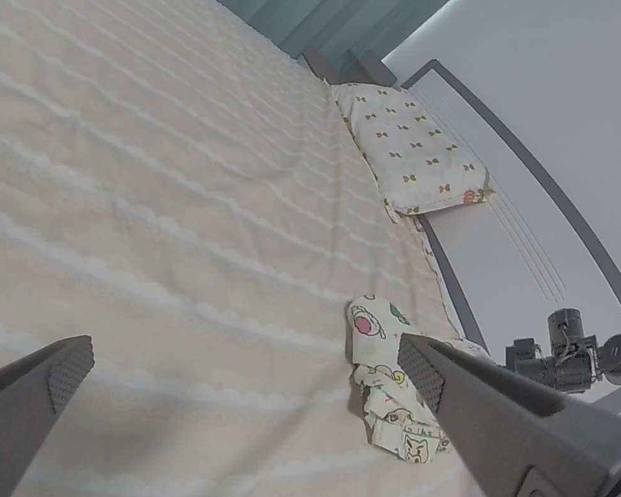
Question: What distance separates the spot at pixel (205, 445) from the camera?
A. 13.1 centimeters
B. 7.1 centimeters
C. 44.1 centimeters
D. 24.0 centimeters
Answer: D

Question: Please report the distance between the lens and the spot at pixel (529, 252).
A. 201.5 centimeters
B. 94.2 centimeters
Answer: B

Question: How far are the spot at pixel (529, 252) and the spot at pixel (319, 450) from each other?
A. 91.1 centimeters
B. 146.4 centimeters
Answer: A

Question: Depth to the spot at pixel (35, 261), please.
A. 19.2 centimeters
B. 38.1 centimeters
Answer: A

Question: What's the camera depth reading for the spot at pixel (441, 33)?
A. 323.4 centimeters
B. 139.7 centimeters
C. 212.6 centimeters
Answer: B

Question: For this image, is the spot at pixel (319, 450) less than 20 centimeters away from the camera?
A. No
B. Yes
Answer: A

